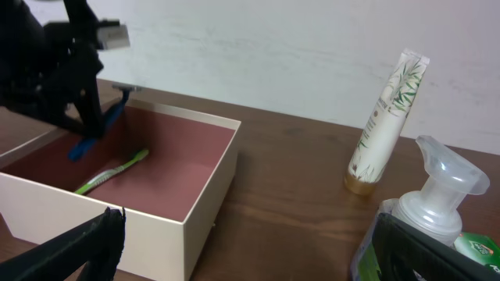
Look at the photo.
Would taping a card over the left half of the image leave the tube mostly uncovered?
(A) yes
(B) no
A

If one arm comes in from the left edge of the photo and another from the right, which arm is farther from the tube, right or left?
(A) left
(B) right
A

